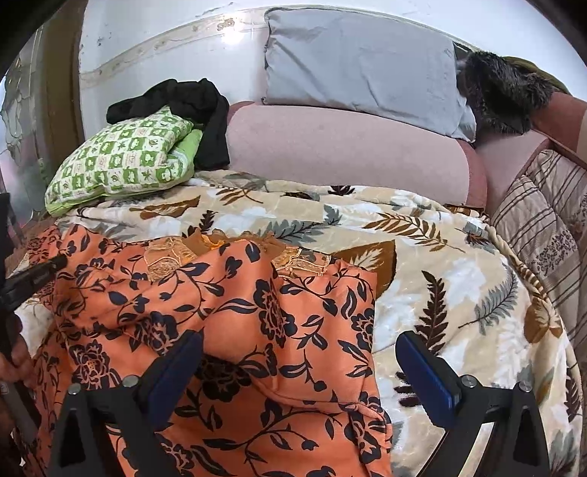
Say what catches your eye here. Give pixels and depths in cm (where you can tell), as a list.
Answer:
- leaf-print blanket [464, 298]: 27.9 cm
- green checked pillow [123, 154]: 41.2 cm
- striped quilt [551, 223]
- pink bolster [350, 147]: 50.3 cm
- black garment [187, 109]: 52.5 cm

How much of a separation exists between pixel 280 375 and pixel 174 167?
0.476m

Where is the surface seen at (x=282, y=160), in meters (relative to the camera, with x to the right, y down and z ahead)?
(-0.027, -0.183, 0.525)

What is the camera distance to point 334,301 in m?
0.265

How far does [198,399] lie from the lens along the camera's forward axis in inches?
6.43

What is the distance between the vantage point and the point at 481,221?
0.466 metres

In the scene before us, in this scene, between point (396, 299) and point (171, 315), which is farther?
point (396, 299)

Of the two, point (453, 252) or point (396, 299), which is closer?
point (396, 299)

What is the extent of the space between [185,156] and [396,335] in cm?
55.1

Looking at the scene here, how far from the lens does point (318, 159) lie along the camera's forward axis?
51.4 centimetres

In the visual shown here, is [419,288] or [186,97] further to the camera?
[186,97]

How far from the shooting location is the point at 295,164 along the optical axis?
1.721 feet

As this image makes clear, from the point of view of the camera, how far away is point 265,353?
0.182 m

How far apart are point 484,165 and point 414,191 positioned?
11.85 inches

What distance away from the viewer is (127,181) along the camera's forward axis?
1.409 feet

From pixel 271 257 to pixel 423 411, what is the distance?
0.922 feet

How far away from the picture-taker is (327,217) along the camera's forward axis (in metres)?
0.447

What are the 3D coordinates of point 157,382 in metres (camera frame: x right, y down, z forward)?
(-0.050, 0.050, 0.061)
